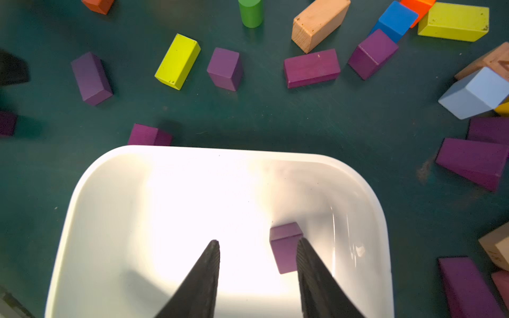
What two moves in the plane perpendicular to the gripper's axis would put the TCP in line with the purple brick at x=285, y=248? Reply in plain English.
The gripper should go 26 millimeters right and 55 millimeters down.
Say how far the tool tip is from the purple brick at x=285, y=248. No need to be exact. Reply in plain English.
Estimated at 75 millimeters.
